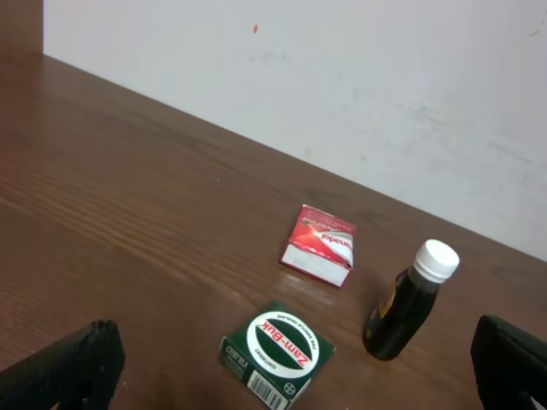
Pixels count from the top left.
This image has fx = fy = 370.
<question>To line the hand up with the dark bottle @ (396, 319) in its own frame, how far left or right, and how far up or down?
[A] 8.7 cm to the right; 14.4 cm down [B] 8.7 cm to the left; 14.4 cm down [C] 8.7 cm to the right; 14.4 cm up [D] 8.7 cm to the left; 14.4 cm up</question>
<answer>A</answer>
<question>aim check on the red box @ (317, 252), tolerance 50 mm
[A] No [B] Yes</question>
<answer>A</answer>
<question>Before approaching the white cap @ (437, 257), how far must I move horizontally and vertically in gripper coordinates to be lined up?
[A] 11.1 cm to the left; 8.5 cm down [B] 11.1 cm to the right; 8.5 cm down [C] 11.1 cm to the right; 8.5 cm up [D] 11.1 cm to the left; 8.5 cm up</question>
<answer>B</answer>
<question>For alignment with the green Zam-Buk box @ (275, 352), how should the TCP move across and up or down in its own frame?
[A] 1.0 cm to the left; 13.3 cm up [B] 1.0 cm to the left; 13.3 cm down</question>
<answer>B</answer>
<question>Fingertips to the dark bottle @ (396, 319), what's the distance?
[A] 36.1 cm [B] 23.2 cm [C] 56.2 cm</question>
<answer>B</answer>
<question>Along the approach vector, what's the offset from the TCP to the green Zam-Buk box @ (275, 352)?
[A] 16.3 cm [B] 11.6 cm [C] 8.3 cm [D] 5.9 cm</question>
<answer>B</answer>
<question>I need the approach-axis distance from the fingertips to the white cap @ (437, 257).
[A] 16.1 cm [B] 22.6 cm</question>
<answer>A</answer>
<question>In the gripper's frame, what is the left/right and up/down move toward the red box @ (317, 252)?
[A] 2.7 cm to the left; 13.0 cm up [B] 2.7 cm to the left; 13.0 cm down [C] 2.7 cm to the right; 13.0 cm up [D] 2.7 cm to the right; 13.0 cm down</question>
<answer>D</answer>
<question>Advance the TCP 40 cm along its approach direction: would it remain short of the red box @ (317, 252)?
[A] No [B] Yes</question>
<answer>A</answer>
